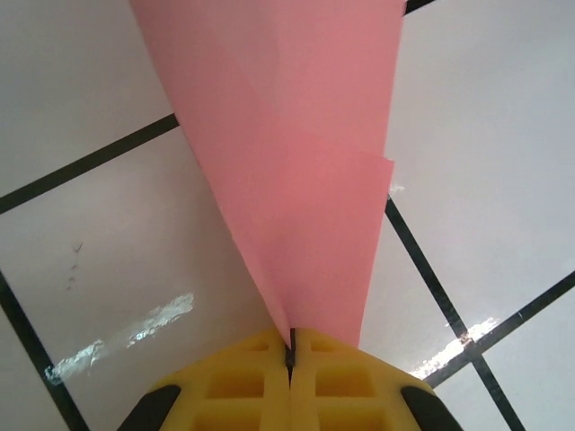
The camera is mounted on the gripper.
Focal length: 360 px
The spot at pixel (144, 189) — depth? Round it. 10 cm
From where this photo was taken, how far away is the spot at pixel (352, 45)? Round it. 10 cm
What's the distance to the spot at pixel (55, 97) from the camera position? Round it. 9 cm
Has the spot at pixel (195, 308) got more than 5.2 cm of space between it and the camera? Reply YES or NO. YES
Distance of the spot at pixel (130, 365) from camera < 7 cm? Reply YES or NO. NO
